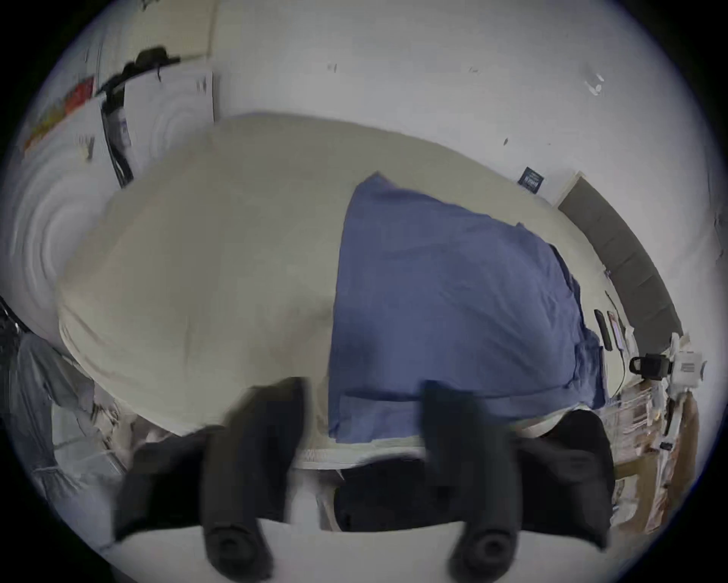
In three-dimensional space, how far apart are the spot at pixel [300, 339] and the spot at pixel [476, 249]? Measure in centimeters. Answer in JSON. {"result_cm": 34.6}
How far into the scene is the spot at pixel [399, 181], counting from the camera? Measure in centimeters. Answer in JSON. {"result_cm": 47.8}
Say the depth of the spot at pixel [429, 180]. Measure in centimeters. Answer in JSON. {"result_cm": 53.3}
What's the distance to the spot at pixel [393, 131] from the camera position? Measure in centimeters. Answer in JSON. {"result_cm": 89.9}
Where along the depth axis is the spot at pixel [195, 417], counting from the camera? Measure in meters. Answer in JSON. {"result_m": 0.153}
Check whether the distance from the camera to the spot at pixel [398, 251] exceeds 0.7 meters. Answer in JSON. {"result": false}
